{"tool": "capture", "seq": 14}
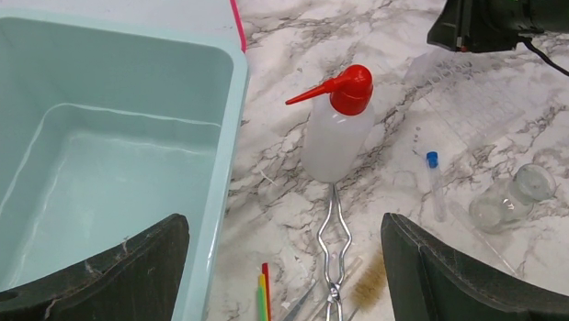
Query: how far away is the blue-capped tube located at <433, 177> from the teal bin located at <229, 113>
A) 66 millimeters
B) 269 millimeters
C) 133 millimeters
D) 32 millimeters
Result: B)
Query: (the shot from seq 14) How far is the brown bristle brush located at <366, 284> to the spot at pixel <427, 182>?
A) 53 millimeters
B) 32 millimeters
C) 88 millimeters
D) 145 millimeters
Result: D)
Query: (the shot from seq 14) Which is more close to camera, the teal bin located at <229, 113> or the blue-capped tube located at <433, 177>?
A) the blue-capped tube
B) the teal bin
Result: B)
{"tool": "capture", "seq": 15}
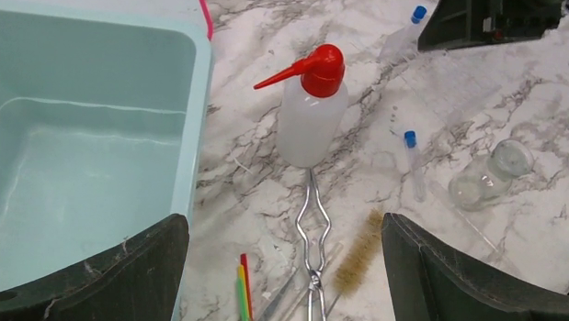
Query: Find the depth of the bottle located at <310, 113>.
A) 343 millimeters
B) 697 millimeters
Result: A)
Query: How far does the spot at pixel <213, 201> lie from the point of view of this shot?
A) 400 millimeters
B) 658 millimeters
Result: A)
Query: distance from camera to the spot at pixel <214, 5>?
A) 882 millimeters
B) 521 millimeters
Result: B)
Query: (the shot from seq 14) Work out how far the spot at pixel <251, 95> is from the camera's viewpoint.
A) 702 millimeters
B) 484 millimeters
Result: B)
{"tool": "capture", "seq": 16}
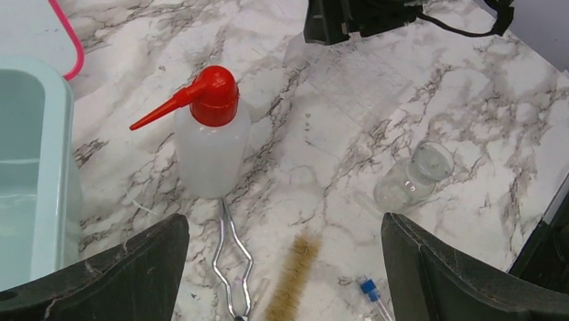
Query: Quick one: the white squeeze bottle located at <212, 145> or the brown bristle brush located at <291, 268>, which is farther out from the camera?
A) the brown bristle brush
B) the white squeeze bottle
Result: A)
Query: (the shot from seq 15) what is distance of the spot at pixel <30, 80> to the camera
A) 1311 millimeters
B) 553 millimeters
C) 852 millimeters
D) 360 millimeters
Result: D)
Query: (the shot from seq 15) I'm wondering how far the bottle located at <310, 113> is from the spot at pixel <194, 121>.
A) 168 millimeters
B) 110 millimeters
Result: B)
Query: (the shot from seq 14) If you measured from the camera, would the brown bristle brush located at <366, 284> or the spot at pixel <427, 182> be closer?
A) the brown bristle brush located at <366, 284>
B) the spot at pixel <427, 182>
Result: A)
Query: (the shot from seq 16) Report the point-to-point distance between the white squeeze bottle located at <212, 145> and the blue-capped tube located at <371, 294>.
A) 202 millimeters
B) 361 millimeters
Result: A)
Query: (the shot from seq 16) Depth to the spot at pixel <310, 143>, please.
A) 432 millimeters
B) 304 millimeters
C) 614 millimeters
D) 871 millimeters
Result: A)
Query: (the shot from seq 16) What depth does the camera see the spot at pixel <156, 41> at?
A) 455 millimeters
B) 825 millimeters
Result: A)
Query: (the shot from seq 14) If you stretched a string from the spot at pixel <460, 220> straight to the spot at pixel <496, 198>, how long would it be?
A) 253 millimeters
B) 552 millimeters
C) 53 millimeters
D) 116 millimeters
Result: C)
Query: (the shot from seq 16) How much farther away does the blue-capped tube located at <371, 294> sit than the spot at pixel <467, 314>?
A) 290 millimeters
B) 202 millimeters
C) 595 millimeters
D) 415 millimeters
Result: A)
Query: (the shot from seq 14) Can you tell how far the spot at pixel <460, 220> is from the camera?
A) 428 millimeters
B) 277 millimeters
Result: A)
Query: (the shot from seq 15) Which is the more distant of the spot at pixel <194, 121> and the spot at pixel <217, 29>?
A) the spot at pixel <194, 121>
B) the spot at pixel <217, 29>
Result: B)
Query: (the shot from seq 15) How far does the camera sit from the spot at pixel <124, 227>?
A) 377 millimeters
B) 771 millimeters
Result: A)
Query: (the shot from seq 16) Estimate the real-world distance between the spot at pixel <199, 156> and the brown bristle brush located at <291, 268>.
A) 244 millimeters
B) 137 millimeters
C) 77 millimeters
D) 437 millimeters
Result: B)
